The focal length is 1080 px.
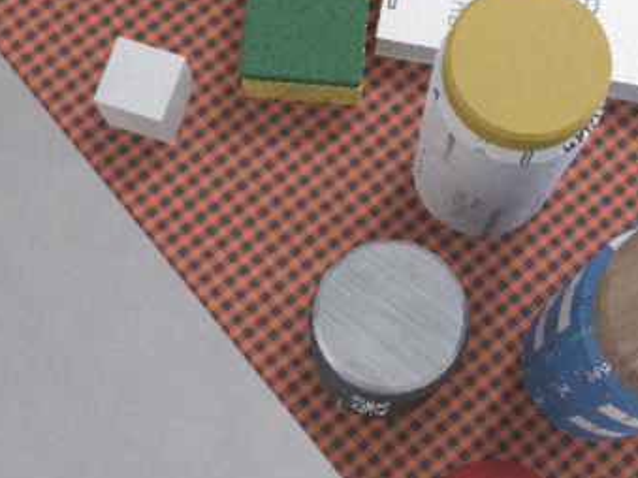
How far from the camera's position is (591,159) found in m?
0.520

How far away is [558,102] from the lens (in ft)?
1.255

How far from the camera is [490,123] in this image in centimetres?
38.1

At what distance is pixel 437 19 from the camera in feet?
1.694

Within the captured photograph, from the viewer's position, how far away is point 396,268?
0.399 meters

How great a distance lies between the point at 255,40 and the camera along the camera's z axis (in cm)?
50.6
